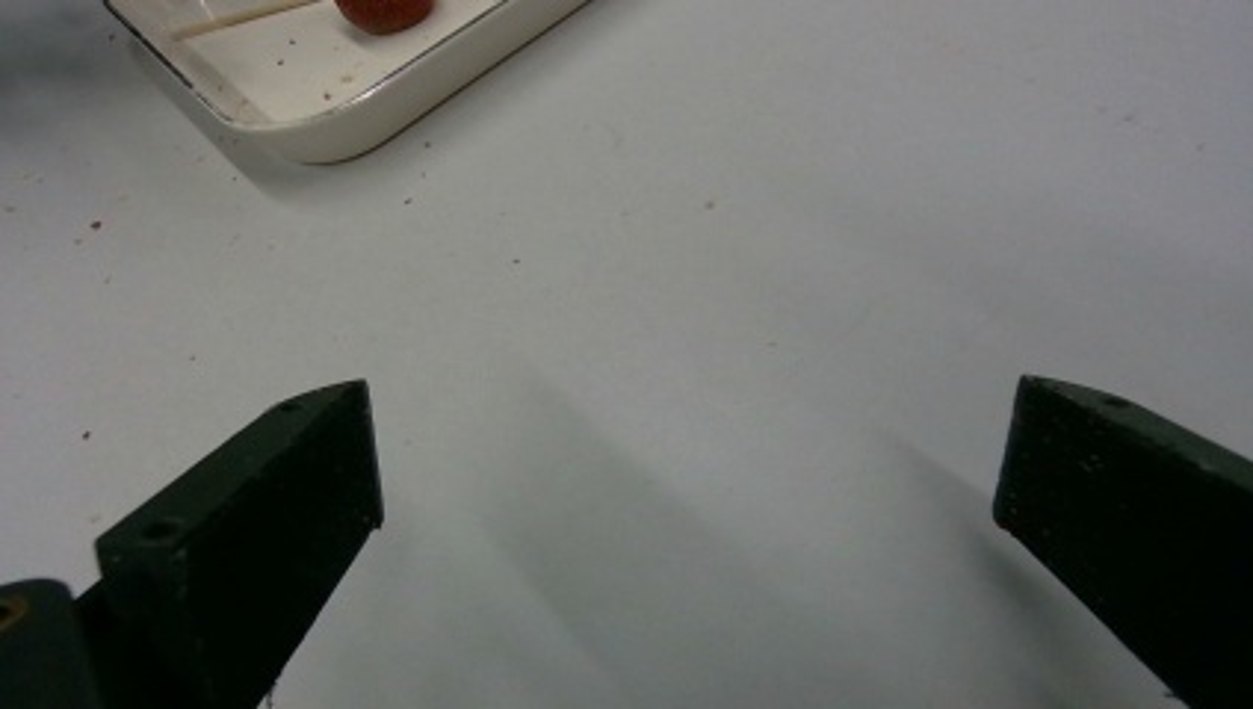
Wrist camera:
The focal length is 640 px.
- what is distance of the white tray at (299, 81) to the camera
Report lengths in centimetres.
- 19.8 cm
